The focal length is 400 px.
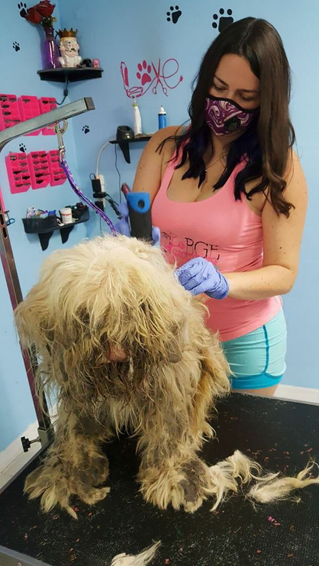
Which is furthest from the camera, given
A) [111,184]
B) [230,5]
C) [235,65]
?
[111,184]

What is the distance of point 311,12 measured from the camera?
179 centimetres

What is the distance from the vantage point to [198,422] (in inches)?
38.8

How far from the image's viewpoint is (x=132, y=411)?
90cm

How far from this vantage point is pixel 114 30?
6.88ft

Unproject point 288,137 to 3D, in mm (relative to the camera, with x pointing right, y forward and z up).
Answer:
(357, 1122, 405)

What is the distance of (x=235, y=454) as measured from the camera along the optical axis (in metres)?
0.97

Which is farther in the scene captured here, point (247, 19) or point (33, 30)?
point (33, 30)

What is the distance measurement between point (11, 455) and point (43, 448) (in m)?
1.17

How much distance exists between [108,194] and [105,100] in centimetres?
51

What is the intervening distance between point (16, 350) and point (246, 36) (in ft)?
5.59

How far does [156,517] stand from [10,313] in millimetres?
1373

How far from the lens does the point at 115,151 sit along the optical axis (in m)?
2.32

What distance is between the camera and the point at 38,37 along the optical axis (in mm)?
2025

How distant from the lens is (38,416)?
1.04m

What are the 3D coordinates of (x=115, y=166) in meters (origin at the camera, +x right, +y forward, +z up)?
(-0.26, 2.35, 0.68)

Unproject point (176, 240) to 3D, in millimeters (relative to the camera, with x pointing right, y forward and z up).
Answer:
(51, 1232, 130)

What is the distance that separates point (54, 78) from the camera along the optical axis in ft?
7.10

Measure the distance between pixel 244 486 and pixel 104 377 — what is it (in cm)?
41

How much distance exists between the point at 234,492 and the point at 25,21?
2.15 metres

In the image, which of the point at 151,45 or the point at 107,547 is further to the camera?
the point at 151,45

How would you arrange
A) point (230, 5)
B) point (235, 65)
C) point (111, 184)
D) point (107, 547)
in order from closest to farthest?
point (107, 547) → point (235, 65) → point (230, 5) → point (111, 184)

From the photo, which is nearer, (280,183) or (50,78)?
(280,183)
